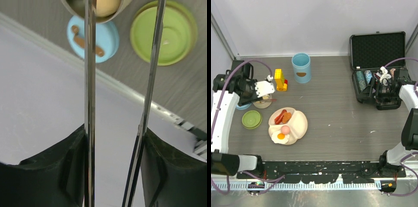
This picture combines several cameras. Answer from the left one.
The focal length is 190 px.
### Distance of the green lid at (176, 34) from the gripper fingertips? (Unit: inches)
9.0

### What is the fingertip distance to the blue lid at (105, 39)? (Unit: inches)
9.9

